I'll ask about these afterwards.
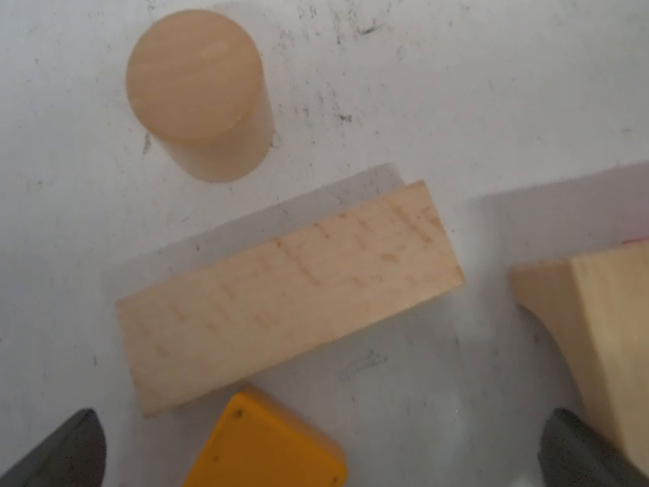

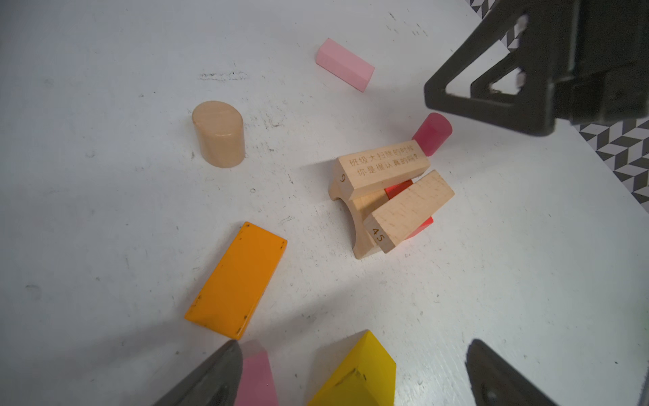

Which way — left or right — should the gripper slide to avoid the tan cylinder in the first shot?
Right

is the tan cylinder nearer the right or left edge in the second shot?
Left

